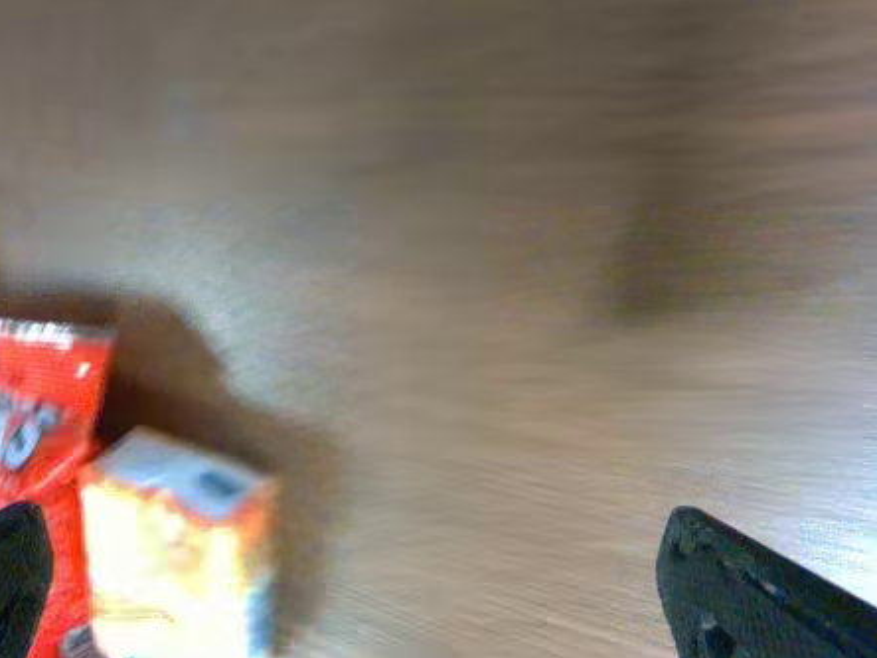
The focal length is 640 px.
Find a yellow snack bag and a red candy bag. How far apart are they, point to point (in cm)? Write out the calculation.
Yellow snack bag: at (174, 502), depth ≈ 16.6 cm
Red candy bag: at (22, 366), depth ≈ 20.1 cm
Gap in the image plane ≈ 6.6 cm
Depth gap = 20.1 − 16.6 = 3.5 cm
Total distance = √(gap in the image plane² + depth gap²) = √(6.6² + 3.5²) = 7.5 cm
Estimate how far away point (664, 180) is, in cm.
11.5
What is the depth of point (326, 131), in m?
0.147
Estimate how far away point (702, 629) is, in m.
0.084
